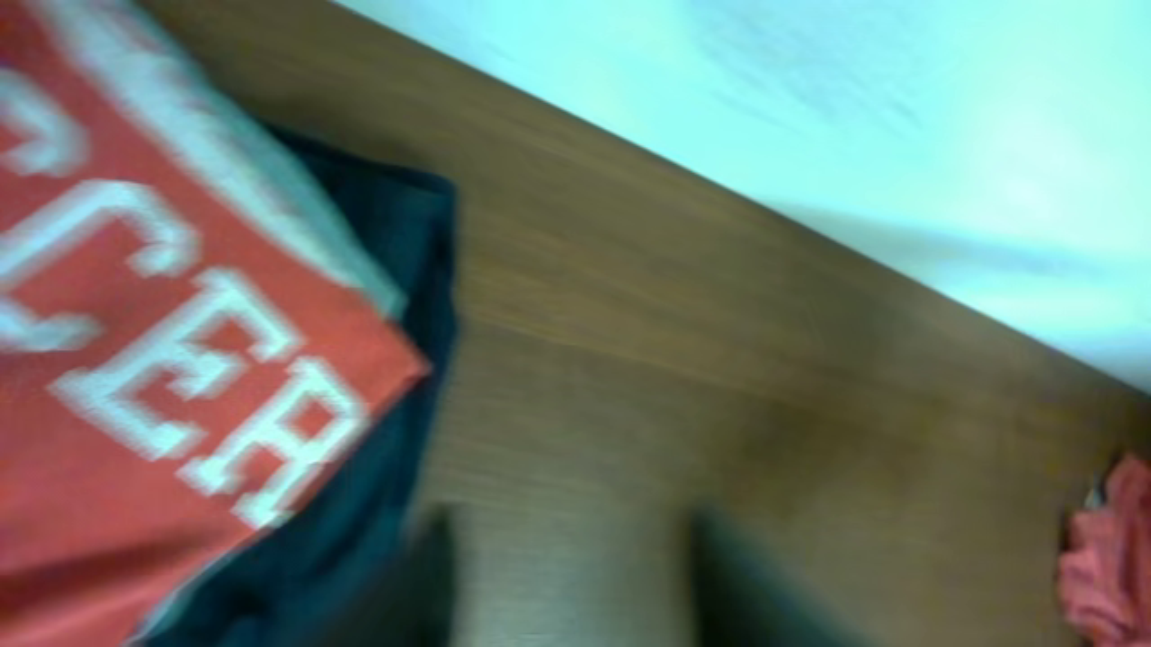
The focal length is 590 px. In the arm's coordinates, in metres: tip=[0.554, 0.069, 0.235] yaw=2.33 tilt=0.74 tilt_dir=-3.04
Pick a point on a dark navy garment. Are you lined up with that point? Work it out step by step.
Dark navy garment: pixel (270, 599)
Going straight down, the gripper lands at: (364, 436)
Offset right in the image ≈ -0.035 m
Offset up in the image ≈ -0.067 m
Image right, in the arm's axes = (cos(yaw), sin(yaw)) = (cos(2.33), sin(2.33)) = (-0.688, 0.725)
Image up, in the arm's axes = (-sin(yaw), cos(yaw)) = (-0.725, -0.688)
Move = offset right * image right + offset up * image up = -0.035 * (-0.688, 0.725) + (-0.067) * (-0.725, -0.688) = (0.073, 0.021) m
Goal = tip + move = (0.554, 0.069) + (0.073, 0.021) = (0.627, 0.090) m
Length of the move = sqrt(0.073^2 + 0.021^2) = 0.076 m
Lined up (within 0.02 m)? 0.076 >= 0.02, so no
